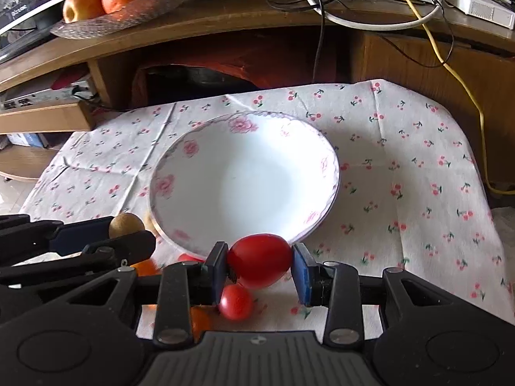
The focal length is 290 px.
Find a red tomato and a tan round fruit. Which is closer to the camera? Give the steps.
Red tomato: pixel (259, 258), depth ≈ 12.9 cm
Tan round fruit: pixel (126, 223), depth ≈ 17.1 cm
Comparison: 12.9 < 17.1
Closer: red tomato
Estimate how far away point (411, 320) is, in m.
0.06
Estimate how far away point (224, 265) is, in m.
0.12
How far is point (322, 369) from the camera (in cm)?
4.7
